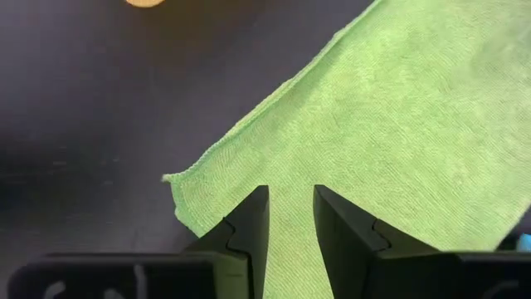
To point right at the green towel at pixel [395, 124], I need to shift 8.8 cm to the right and 0.5 cm up.
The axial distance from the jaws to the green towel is 10.5 cm.
